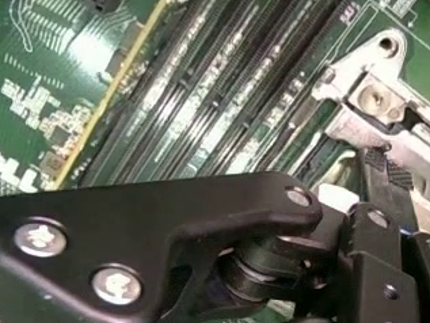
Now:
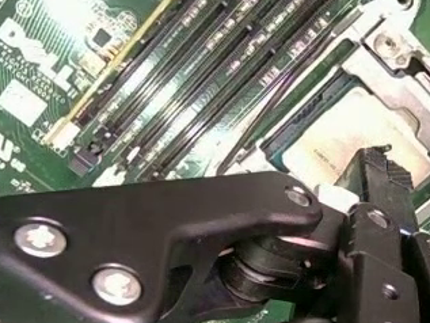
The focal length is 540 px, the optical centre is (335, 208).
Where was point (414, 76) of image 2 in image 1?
[411, 130]
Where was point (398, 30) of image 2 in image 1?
[385, 82]
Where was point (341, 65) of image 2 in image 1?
[324, 130]
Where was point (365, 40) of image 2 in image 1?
[349, 97]
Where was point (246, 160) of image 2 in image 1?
hidden
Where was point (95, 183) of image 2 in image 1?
hidden
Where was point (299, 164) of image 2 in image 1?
hidden
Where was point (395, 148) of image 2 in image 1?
hidden
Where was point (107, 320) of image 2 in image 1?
on the gripper
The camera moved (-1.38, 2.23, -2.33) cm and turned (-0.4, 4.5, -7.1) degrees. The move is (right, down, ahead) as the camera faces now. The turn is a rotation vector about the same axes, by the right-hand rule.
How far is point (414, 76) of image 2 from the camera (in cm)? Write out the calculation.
Match in image 1: (411, 130)
Lens distortion: small
Corrected for the turn = (411, 130) rotated by (0.4, -4.5, 7.1) degrees = (377, 134)
Disparity in y = 134 − 76 = 58 px
Pixels from centre = 134 − 208 = -74 px
Depth = (focal length × move down − pixels from centre × move ahead) / disparity = (540 × 2.23 − (-74) × (-2.33)) / 58 = (1204.2 − 172.42) / 58 = 1031.78 / 58 = 17.8 cm
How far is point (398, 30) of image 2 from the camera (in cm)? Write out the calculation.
Match in image 1: (385, 82)
Lens distortion: small
Corrected for the turn = (385, 82) rotated by (0.4, -4.5, 7.1) degrees = (358, 83)
Disparity in y = 83 − 30 = 53 px
Pixels from centre = 83 − 208 = -125 px
Depth = (focal length × move down − pixels from centre × move ahead) / disparity = (540 × 2.23 − (-125) × (-2.33)) / 53 = (1204.2 − 291.25) / 53 = 912.95 / 53 = 17.2 cm
